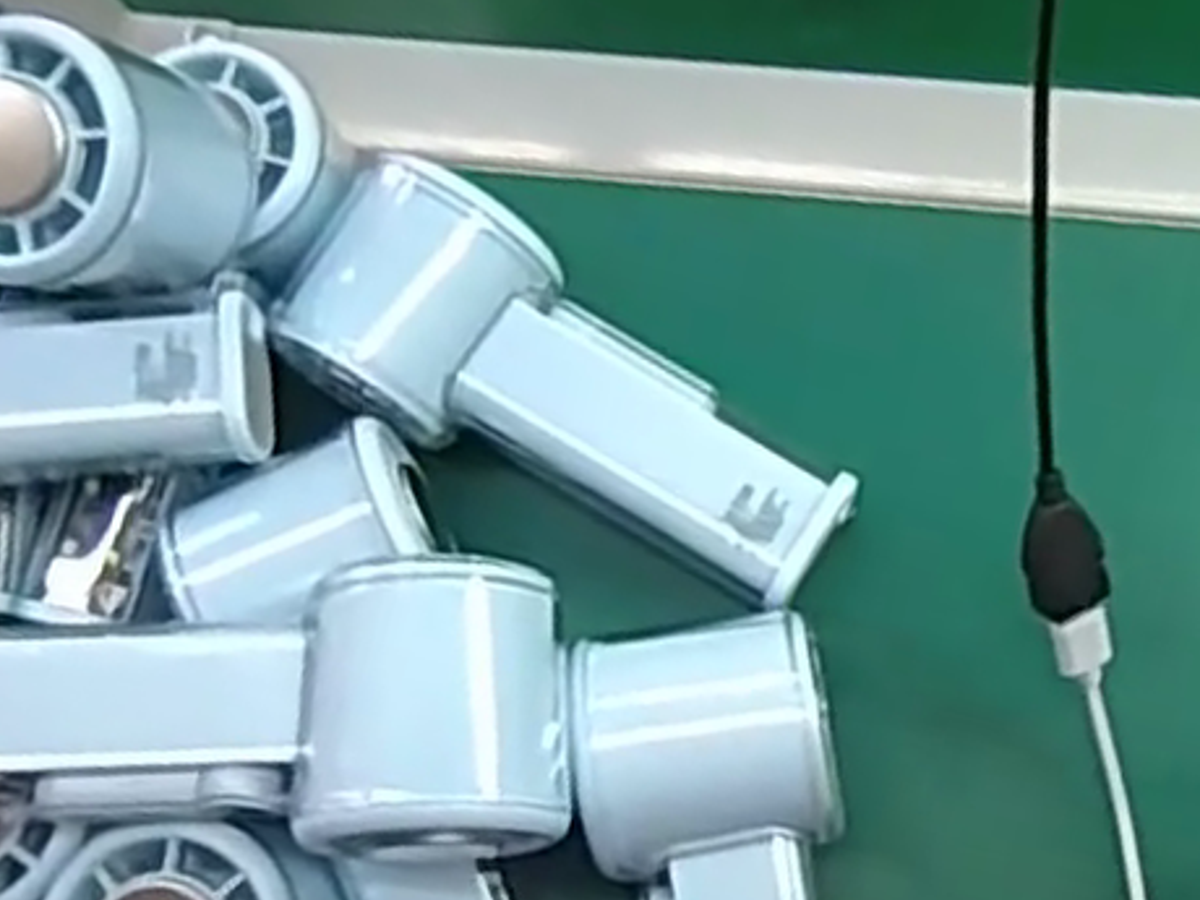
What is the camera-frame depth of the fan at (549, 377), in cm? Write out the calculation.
Opposite edges: (317, 238), (824, 550)
Actual size across the view ≈ 15.1 cm
Apparent size = sqrt((824 - 317)^2 + (550 - 238)^2) = 595 px
Focal length ≈ 1700 px
Distance from the camera = focal length * actual size / apparent size = 1700 * 15.1 / 595 = 43.1 cm
